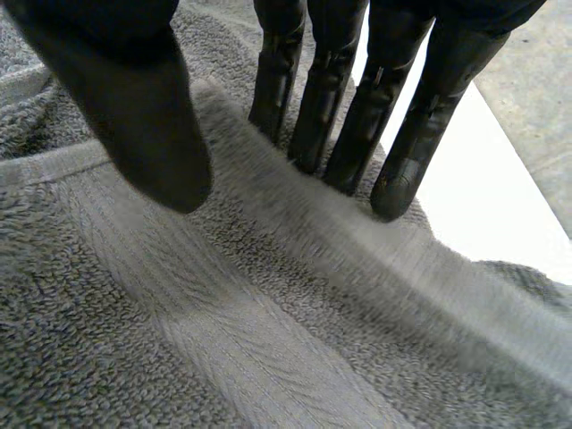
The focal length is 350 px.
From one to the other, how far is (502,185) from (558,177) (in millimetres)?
136

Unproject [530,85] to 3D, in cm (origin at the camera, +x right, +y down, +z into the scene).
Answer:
(42.5, -21.7, 59.8)

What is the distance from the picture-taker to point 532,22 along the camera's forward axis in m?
0.603

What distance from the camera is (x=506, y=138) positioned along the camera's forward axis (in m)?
0.599

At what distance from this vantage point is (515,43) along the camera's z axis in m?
0.621

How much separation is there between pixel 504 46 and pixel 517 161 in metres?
0.227

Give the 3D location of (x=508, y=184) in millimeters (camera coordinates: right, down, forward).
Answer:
(336, -40, 518)

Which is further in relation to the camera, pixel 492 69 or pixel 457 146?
pixel 492 69

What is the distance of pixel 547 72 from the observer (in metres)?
0.580

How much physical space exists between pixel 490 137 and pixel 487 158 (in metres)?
0.070

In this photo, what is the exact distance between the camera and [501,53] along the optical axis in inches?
25.08

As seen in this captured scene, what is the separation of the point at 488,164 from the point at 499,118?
0.177m

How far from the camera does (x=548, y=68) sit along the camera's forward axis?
58.0 centimetres

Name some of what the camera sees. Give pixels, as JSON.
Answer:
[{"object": "towel", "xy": [178, 339]}]

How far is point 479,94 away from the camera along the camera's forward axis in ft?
2.128

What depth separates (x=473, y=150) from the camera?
51.3 centimetres
